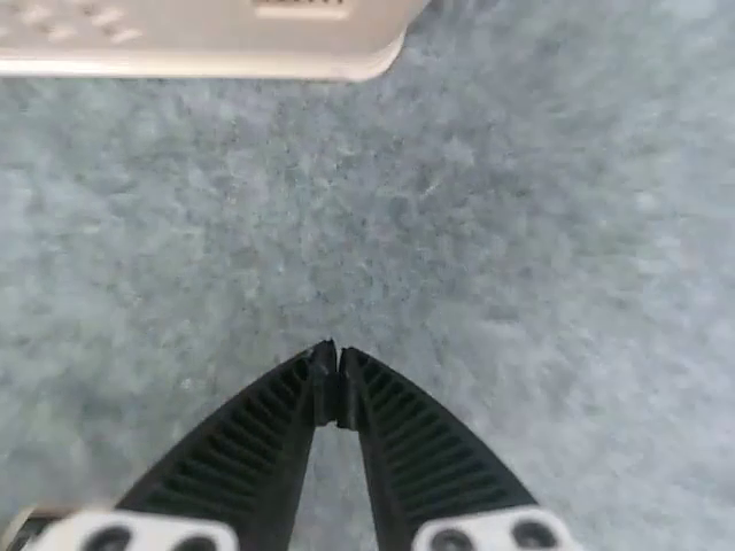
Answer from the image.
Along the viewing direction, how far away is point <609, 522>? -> 0.21m or so.
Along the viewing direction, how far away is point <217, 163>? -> 0.16m or so.
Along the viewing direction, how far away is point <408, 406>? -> 0.11m or so.
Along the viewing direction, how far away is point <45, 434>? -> 0.17m or so.
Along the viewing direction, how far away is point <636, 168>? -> 0.19m or so.
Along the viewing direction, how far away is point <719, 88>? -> 0.19m or so.
